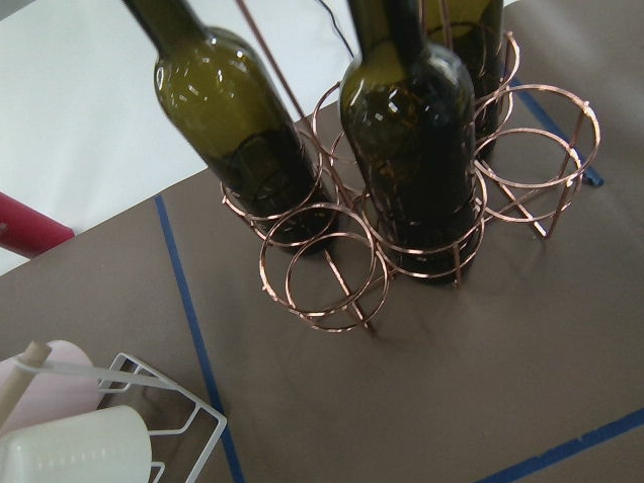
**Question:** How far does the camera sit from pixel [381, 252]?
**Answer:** About 40.4 centimeters.

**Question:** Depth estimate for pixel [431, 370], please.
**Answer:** About 39.9 centimeters.

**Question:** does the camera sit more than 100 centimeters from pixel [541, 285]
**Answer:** No.

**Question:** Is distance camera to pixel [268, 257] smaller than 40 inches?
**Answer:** Yes.

